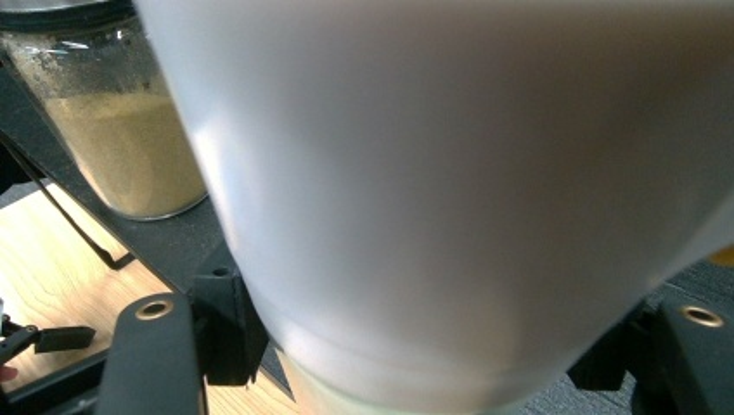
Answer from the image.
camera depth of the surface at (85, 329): 36.7 cm
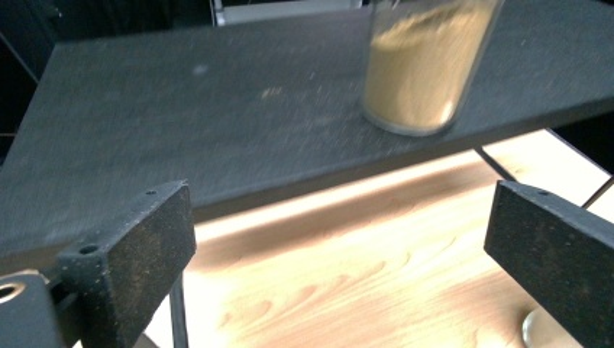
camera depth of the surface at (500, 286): 30.5 cm
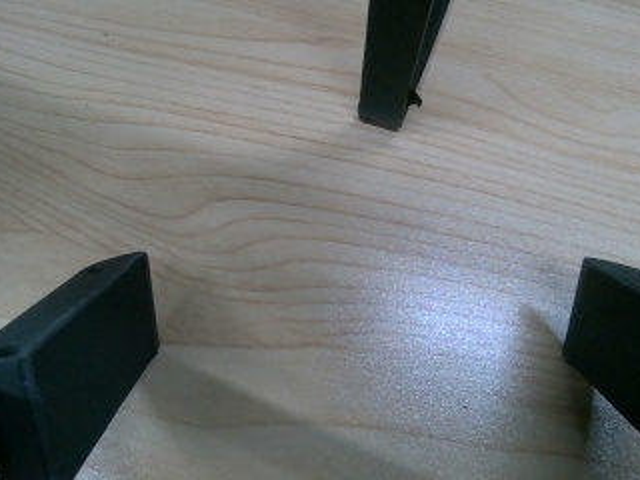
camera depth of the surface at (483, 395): 6.2 cm
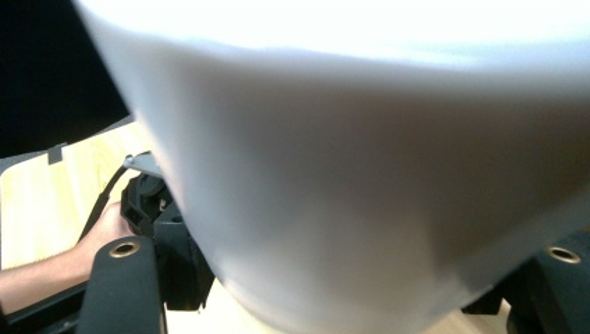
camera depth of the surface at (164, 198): 30.9 cm
